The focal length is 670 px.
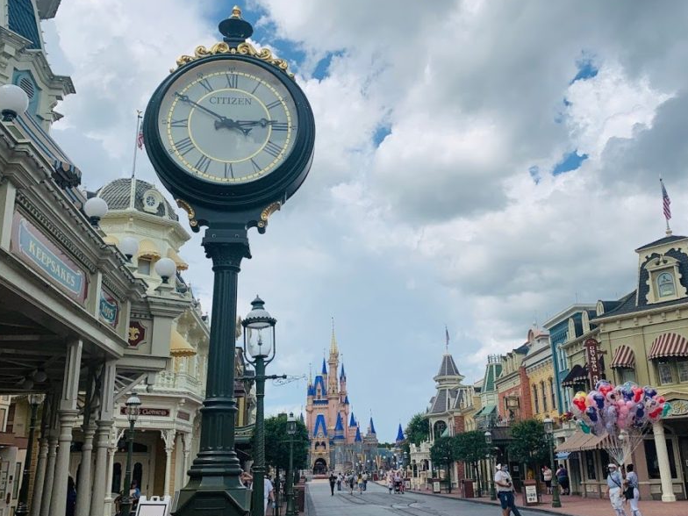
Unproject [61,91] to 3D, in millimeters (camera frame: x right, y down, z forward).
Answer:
(-5176, -3053, 12589)

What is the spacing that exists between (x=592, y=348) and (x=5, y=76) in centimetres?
2988

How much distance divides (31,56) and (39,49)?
70 centimetres

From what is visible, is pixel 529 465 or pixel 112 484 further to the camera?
pixel 529 465

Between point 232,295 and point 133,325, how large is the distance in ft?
15.2

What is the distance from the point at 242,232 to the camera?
6.07 meters

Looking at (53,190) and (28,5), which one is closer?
(53,190)

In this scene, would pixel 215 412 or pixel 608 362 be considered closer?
pixel 215 412

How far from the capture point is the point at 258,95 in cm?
650

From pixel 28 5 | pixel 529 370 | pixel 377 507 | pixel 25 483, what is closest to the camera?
pixel 28 5

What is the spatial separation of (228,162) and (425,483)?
71.8 metres

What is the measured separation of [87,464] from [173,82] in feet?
16.3

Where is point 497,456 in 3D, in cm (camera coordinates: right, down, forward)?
(1004, 1303, 4332)

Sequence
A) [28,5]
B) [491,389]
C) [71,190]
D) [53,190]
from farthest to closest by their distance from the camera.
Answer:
[491,389], [28,5], [71,190], [53,190]

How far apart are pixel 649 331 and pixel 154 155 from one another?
32073mm

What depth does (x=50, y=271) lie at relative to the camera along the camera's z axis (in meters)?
6.78

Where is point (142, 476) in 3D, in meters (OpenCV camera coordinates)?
(-9.44, 10.24, 31.70)

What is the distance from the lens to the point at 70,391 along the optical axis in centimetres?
768

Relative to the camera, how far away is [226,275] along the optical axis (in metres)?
5.89

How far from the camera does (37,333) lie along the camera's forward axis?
8.37 metres

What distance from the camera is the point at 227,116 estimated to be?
639cm

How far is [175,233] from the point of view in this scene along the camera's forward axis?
3055cm

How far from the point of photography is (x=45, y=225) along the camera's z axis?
6590 millimetres
